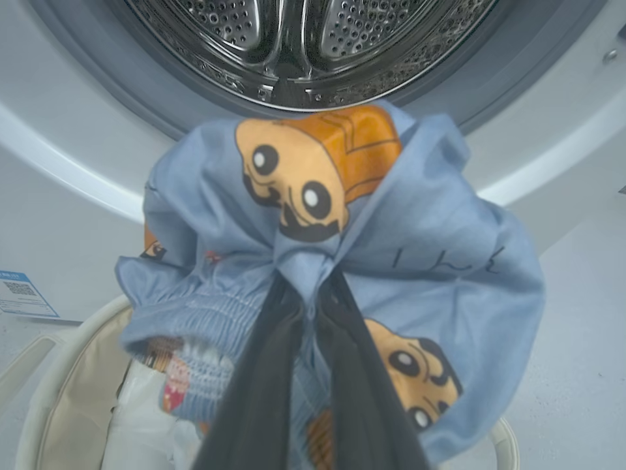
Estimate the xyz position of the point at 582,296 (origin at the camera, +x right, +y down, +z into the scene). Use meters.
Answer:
(0.653, 0.150, 0.754)

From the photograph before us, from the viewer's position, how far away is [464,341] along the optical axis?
0.309ft

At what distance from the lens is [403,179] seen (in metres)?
0.087

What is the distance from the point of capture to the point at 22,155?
8.45 inches

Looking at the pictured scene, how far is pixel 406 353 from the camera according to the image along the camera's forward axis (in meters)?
0.089

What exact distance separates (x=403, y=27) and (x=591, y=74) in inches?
13.87

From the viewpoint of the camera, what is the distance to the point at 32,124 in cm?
21.3

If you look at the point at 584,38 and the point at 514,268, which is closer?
the point at 514,268

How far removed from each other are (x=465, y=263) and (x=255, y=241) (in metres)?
0.065

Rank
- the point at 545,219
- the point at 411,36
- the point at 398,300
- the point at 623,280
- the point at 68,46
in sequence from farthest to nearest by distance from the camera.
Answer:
the point at 623,280, the point at 411,36, the point at 545,219, the point at 68,46, the point at 398,300

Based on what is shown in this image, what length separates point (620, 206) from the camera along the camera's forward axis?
1099mm

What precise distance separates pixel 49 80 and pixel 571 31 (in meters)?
0.320

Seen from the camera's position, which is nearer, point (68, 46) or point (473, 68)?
point (68, 46)

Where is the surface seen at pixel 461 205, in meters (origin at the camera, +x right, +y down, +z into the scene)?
(0.043, -0.008, 0.093)

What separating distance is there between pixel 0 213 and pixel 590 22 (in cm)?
44.7

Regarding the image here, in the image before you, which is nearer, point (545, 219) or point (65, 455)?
point (65, 455)

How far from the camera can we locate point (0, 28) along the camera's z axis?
16.7cm

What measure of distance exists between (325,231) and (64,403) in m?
0.260

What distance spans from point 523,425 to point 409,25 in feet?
2.160

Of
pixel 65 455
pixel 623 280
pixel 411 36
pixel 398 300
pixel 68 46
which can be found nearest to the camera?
pixel 398 300

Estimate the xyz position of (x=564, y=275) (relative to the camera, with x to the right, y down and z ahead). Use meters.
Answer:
(0.631, 0.103, 0.786)

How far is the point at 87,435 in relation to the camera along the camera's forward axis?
254mm

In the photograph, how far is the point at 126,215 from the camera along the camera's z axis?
263 millimetres
